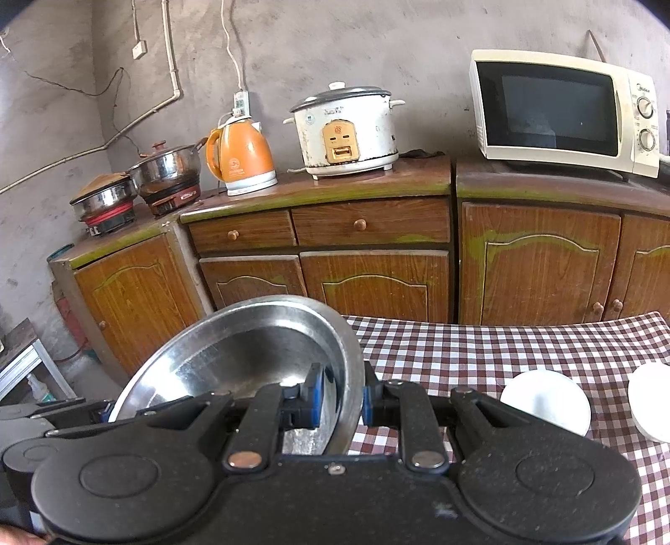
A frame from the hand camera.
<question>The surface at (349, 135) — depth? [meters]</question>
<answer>About 0.680 meters.</answer>
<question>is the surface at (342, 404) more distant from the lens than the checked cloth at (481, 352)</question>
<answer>no</answer>
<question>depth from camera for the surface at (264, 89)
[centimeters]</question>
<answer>Estimated at 102.5 centimeters.</answer>
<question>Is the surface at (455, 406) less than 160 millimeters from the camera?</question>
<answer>yes</answer>
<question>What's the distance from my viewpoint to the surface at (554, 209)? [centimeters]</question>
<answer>48.7 centimeters or so.</answer>
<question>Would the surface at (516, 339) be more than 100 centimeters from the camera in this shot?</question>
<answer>no</answer>
